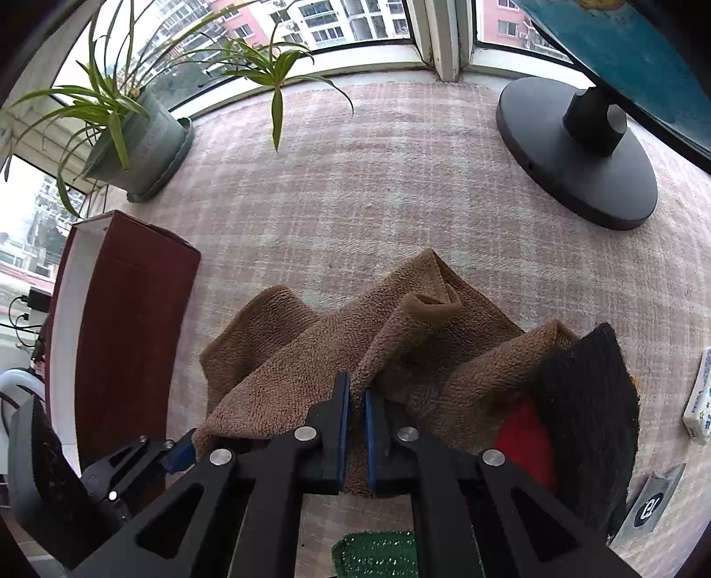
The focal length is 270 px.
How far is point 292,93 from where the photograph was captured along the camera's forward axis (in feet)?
0.797

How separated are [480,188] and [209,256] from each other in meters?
0.231

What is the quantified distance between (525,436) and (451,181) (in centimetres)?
17.2

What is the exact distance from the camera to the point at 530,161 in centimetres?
15.0

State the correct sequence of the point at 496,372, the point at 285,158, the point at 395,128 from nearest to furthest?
the point at 496,372, the point at 395,128, the point at 285,158

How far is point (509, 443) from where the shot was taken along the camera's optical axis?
0.388 feet

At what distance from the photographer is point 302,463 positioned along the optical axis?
6.8 cm

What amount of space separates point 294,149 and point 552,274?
0.775ft

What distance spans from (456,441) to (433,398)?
0.027 metres

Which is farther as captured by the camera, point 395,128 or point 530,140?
point 395,128

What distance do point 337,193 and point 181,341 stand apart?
0.187 m

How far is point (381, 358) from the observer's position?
111 mm

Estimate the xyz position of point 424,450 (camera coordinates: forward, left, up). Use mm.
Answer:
(70, -19, -40)

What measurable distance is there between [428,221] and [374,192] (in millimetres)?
46

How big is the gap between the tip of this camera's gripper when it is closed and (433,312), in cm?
5.0

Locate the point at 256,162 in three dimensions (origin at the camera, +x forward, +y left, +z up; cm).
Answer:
(22.9, 9.8, 14.5)

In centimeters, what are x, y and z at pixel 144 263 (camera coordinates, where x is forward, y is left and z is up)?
(16.4, 16.4, 3.5)

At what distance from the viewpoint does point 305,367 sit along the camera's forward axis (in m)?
0.137

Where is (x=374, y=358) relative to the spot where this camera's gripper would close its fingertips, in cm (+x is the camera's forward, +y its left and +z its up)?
(-1.8, -0.6, 1.6)

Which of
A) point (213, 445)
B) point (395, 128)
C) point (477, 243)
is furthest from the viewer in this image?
point (395, 128)

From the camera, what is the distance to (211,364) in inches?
6.43

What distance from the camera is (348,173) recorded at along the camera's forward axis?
19.8cm

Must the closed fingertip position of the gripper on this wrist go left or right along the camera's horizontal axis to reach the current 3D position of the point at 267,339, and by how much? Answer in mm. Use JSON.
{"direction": "left", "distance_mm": 59}

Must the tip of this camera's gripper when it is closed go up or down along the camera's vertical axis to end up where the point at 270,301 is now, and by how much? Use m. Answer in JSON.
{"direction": "up", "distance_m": 0.041}

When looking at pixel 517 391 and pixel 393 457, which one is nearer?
pixel 393 457

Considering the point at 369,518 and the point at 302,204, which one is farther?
the point at 302,204

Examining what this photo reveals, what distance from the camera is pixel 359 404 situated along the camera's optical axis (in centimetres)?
10.8
